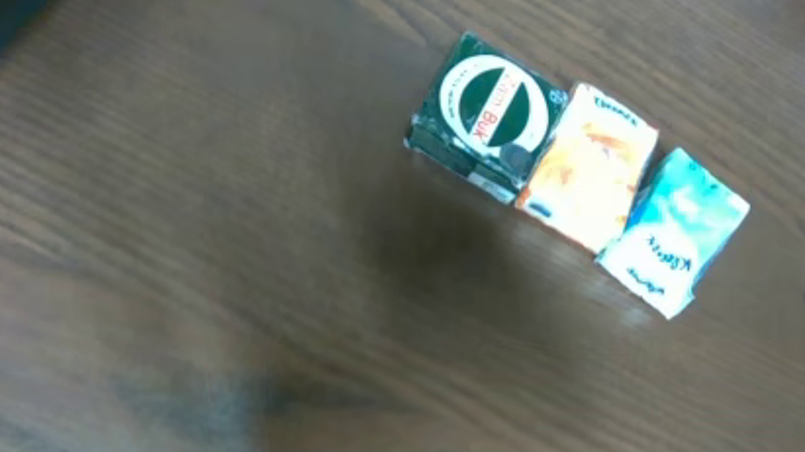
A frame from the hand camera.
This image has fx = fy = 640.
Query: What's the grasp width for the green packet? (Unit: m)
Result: Approximately 0.060 m.
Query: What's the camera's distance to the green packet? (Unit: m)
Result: Approximately 0.305 m.
